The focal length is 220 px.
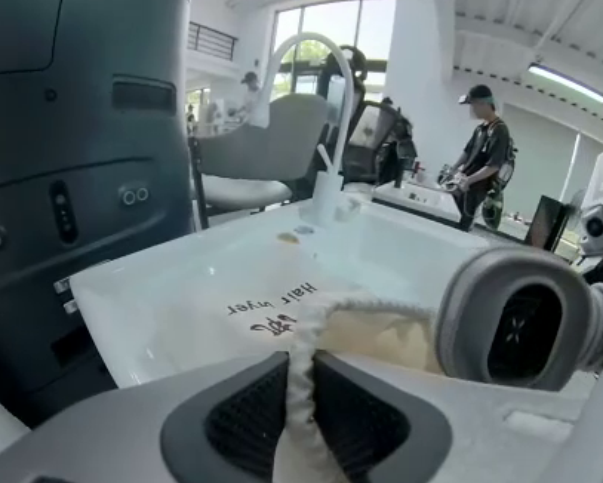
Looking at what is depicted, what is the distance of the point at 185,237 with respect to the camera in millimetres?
296

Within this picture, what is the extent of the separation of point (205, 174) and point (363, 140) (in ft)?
4.560

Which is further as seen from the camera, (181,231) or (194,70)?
(194,70)

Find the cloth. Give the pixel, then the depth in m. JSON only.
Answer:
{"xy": [305, 408], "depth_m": 0.093}

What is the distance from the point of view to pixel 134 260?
0.767 ft

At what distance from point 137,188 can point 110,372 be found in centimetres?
29.9

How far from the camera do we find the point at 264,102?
0.285 meters

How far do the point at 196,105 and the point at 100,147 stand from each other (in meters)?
6.131

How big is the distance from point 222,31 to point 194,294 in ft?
24.565

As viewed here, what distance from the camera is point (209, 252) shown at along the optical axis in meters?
0.298

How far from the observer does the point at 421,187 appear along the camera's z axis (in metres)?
1.380

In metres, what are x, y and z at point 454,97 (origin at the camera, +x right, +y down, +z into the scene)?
(2.953, -2.775, 3.366)

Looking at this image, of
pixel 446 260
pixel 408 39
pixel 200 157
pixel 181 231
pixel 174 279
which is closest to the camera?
pixel 174 279

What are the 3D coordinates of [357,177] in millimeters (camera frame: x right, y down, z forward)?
(459, -524, 1752)

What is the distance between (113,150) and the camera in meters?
0.260

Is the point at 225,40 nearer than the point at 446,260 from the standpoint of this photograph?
No

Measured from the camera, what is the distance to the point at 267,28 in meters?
4.568

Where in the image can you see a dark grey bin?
(21, 123)

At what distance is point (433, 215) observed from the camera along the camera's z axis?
93.7 centimetres
